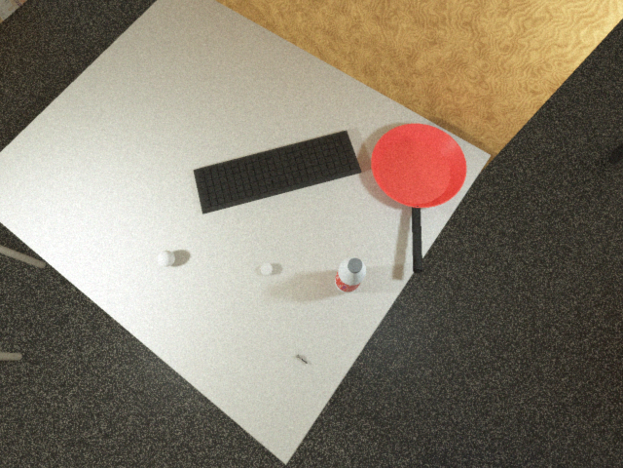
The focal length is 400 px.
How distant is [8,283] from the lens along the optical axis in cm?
164.5

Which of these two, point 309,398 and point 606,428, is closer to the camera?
point 309,398

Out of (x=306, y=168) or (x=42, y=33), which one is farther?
(x=42, y=33)

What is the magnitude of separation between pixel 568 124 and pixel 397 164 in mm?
1286

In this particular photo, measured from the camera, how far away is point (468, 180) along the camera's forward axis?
1095mm

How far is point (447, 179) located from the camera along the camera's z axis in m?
1.09

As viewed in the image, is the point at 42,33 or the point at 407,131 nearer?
the point at 407,131

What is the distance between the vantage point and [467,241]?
1.75 metres

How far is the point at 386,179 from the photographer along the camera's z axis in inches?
42.79

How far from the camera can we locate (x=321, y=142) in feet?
3.62

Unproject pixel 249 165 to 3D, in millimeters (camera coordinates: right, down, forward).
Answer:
(-167, -185, 1079)

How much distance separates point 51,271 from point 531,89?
182.0 centimetres

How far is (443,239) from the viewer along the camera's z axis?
68.74 inches

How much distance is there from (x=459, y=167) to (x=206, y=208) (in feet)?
2.17

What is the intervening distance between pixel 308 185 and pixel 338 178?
0.08m

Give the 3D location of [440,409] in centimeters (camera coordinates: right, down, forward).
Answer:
(47.6, 65.1, 154.1)

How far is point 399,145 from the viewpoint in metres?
1.12
